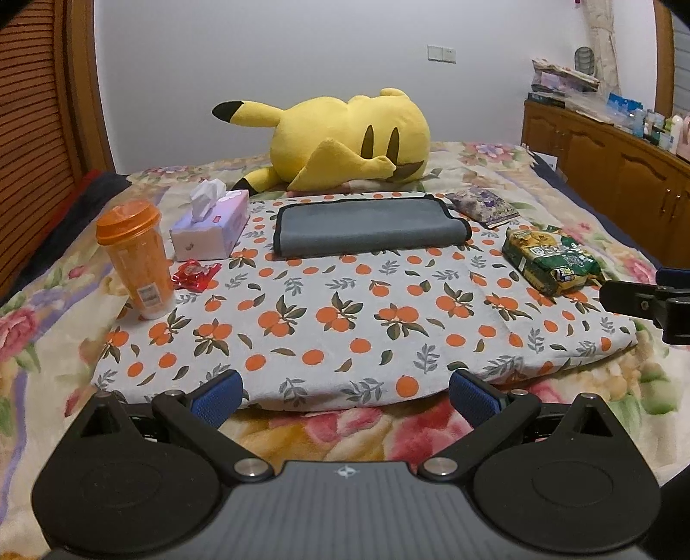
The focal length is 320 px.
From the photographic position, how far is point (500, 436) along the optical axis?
2.74 inches

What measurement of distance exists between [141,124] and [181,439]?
6.713 ft

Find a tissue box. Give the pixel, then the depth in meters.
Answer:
[212, 227], 0.428 meters

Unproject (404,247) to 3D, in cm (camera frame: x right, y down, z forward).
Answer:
(8.6, -7.6, 47.5)

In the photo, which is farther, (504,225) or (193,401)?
(504,225)

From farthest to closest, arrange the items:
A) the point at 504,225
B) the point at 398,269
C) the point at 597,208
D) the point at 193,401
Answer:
the point at 597,208
the point at 504,225
the point at 398,269
the point at 193,401

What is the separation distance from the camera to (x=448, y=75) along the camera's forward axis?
4.771ft

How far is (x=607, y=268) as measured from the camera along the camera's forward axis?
47.7 centimetres

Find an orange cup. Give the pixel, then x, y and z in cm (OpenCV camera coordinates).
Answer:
[136, 259], at (-23.4, -4.3, 29.9)

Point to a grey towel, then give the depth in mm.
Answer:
(367,227), 487 mm

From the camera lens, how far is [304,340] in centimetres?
32.8

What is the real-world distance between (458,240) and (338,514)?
48.2 cm

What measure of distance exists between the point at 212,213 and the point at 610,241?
84.7 cm

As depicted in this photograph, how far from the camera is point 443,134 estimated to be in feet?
5.538

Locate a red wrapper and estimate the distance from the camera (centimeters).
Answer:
[197,274], 40.5 centimeters

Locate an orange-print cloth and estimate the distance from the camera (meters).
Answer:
[346,324], 0.347 meters

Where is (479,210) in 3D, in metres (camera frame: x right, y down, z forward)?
(0.247, -0.164, 0.549)

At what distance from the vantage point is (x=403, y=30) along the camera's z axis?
1272 mm

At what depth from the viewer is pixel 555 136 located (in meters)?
1.368

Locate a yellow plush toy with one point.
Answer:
[346, 138]

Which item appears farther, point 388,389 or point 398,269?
point 398,269

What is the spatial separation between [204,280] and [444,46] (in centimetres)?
183.8

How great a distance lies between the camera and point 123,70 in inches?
44.57
